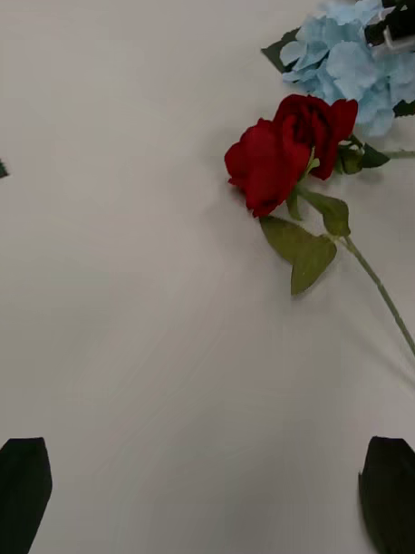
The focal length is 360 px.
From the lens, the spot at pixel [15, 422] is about nine inches away.
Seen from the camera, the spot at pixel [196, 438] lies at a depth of ten inches.
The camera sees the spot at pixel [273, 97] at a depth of seventeen inches.
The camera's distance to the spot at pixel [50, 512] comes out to nine inches.
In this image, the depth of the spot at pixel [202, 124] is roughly fifteen inches.
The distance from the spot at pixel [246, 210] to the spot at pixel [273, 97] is seven inches.
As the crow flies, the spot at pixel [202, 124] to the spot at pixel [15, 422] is thirteen inches.
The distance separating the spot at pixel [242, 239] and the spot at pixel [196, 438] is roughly seven inches.
